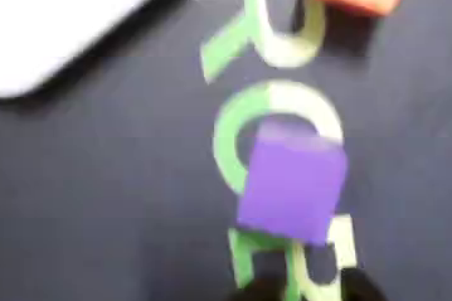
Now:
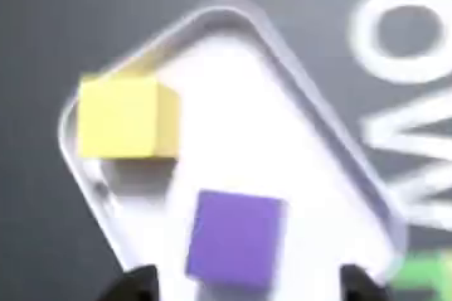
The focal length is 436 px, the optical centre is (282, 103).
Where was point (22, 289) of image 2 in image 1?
out of view
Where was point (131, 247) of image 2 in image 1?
out of view
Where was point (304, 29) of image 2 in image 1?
out of view
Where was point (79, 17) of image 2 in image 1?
out of view
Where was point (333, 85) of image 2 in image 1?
out of view
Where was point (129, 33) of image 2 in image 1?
out of view
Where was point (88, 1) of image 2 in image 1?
out of view
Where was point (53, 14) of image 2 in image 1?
out of view
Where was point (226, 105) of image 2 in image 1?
out of view
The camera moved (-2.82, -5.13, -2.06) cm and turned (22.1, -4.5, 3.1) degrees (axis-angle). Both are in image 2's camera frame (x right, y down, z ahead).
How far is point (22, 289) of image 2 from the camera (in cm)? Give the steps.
Match in image 1: out of view, so can't triangulate
Depth ≈ 16.4 cm
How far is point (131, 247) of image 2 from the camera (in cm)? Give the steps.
Match in image 1: out of view, so can't triangulate
Depth ≈ 16.3 cm
